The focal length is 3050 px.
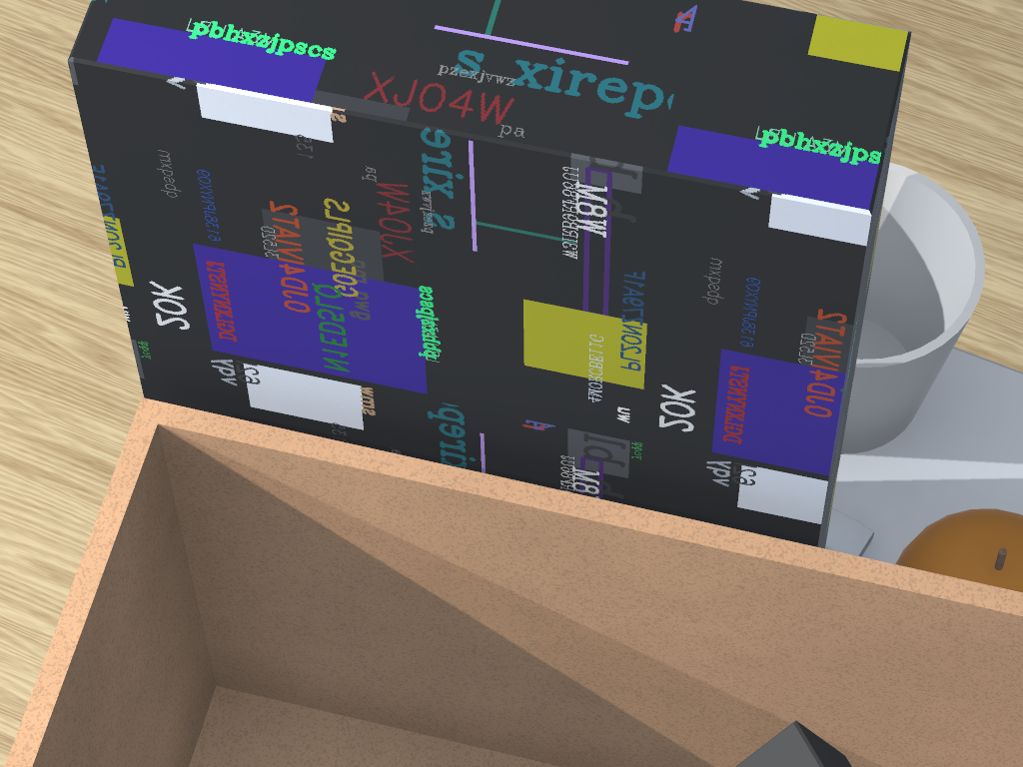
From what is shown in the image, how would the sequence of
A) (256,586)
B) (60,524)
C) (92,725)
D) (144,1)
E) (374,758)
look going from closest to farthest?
(144,1) < (92,725) < (256,586) < (374,758) < (60,524)

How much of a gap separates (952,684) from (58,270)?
125.1cm

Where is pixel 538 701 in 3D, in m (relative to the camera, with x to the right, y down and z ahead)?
(0.008, 0.095, 0.912)

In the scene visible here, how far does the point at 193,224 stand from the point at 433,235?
6.5 cm

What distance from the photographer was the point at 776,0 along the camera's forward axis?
2.107m

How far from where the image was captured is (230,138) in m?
0.726

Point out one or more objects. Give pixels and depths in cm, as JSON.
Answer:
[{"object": "box", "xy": [507, 232], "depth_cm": 73.2}]

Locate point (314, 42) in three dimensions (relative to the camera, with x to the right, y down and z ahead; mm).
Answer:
(-46, -80, 715)

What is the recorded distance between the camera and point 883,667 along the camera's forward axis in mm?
835

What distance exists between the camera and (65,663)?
2.577 feet

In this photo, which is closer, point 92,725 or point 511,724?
point 92,725

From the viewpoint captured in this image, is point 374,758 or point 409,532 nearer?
point 409,532

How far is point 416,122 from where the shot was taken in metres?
0.703

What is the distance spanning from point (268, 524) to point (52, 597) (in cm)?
104.8

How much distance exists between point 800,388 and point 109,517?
0.188 metres

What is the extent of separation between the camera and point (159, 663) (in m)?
0.883

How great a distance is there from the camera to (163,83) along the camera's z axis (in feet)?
2.338

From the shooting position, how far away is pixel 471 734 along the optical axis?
3.105 ft
